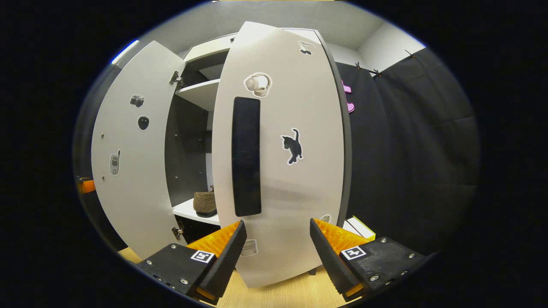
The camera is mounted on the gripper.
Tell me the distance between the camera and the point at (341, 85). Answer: 279 mm
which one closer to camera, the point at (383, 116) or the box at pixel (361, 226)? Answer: the box at pixel (361, 226)
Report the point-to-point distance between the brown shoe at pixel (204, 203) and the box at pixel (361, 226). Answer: 527 mm
